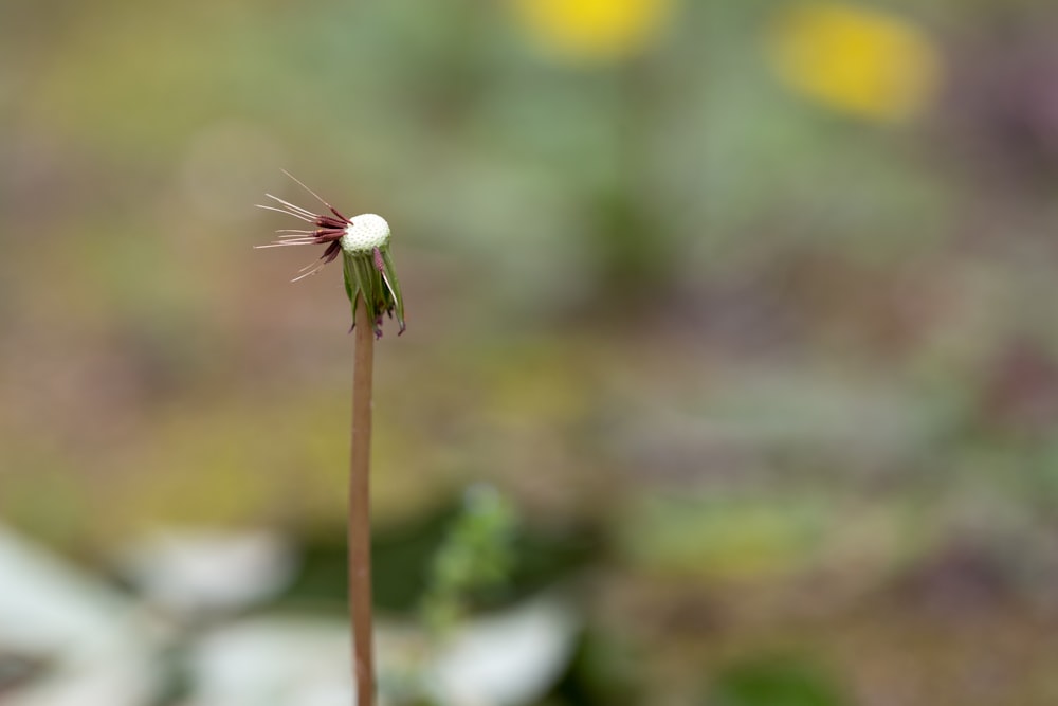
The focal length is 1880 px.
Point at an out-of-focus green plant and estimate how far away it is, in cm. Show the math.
Pixel: (471, 558)
Edge pixels: (433, 634), (502, 495)
Apparent span = √((502 − 433)² + (634 − 495)²) = 155 px
Actual span ≈ 3.5 cm
Distance = focal length × actual span / apparent span = 1880 × 3.5 / 155 = 42.5 cm
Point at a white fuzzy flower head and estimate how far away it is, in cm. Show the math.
Pixel: (353, 252)
Edge pixels: (267, 195), (402, 307)
Apparent span = √((402 − 267)² + (307 − 195)²) = 175 px
Actual span ≈ 3.1 cm
Distance = focal length × actual span / apparent span = 1880 × 3.1 / 175 = 33.3 cm
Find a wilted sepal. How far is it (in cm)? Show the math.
Pixel: (374, 286)
Edge pixels: (360, 252), (398, 335)
Apparent span = √((398 − 360)² + (335 − 252)²) = 91 px
Actual span ≈ 1.6 cm
Distance = focal length × actual span / apparent span = 1880 × 1.6 / 91 = 33.1 cm
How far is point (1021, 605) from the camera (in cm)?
53.1
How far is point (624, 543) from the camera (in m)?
0.583
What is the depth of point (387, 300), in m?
0.339
